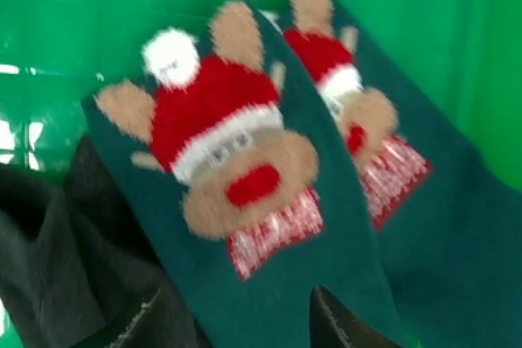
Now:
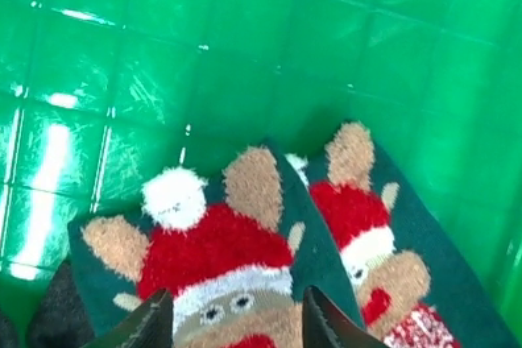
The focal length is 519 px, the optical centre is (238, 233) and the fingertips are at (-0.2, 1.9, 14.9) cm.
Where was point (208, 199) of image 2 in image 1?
[200, 53]
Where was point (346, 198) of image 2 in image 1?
[314, 44]
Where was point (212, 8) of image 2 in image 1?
out of view
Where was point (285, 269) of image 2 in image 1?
[274, 108]
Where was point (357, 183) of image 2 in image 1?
[322, 31]
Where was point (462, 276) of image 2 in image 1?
[423, 106]
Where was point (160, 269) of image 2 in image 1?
[167, 127]
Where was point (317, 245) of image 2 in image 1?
[297, 82]
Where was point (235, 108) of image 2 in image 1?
out of view
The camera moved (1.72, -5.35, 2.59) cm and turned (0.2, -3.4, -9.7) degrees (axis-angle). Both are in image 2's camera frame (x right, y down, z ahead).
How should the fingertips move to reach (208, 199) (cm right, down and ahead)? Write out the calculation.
Same point in image 1: (200, 53)
Lens distortion: small
With the camera's turn undone = (200, 53) rotated by (-0.2, 3.4, 9.7) degrees = (261, 54)
Parallax in y = 54 - 199 = -145 px
Pixels from centre = 54 - 233 = -179 px
Depth = (focal length × move down - pixels from centre × move ahead) / parallax = (519 × (-5.35) - (-179) × 2.59) / (-145) = (-2776.65 - (-463.61)) / (-145) = -2313.04 / (-145) = 16.0 cm
Right of the camera = (x - centre x) × depth / focal length = (208 - 238) × 16.0 / 519 = -0.9 cm
Down from the camera = (y - centre y) × depth / focal length = (199 - 233) × 16.0 / 519 = -1.0 cm
From the fingertips = (right, down, depth) - fingertips = (-0.9, -1.0, 16.0) - (-0.2, 1.9, 14.9) = (-0.7, -2.9, 1.1) cm
If I closed now, would that point be between the fingertips? no
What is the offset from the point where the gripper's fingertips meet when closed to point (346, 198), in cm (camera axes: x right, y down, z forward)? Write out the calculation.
Same point in image 1: (314, 44)
Lens distortion: small
With the camera's turn undone = (314, 44) rotated by (-0.2, 3.4, 9.7) degrees = (377, 62)
Parallax in y = 62 - 198 = -136 px
Pixels from centre = 62 - 233 = -171 px
Depth = (focal length × move down - pixels from centre × move ahead) / parallax = (519 × (-5.35) - (-171) × 2.59) / (-136) = (-2776.65 - (-442.89)) / (-136) = -2333.76 / (-136) = 17.2 cm
Right of the camera = (x - centre x) × depth / focal length = (346 - 238) × 17.2 / 519 = 3.6 cm
Down from the camera = (y - centre y) × depth / focal length = (198 - 233) × 17.2 / 519 = -1.2 cm
From the fingertips = (right, down, depth) - fingertips = (3.6, -1.2, 17.2) - (-0.2, 1.9, 14.9) = (3.8, -3.1, 2.3) cm
If I closed now, would that point be between the fingertips? no
